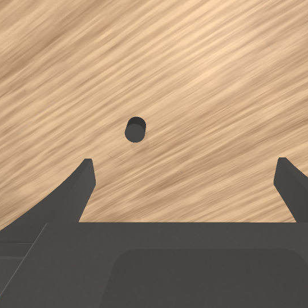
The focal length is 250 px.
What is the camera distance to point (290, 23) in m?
0.200

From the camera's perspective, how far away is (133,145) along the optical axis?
25.5 centimetres

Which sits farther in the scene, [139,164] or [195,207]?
[195,207]

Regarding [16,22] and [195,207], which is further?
[195,207]

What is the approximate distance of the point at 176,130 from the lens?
0.246 metres

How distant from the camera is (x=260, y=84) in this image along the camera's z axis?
0.732 feet

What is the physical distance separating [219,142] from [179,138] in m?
0.041

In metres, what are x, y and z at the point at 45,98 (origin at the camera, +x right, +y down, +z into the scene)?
(-0.098, -0.050, 0.236)

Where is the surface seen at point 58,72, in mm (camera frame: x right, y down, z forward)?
(-83, -71, 225)

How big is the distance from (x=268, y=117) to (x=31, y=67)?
219 millimetres

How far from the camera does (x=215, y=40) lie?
208 millimetres

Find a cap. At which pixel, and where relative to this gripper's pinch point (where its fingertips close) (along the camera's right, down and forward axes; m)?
[135, 129], offset (-0.032, -0.030, 0.091)

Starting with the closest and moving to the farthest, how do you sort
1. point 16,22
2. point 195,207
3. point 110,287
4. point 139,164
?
1. point 110,287
2. point 16,22
3. point 139,164
4. point 195,207

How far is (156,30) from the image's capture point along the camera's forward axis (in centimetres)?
20.6

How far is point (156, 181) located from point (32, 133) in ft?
0.434

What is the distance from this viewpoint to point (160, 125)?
0.244 m

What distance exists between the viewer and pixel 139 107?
0.777 ft

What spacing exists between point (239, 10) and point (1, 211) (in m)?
0.318
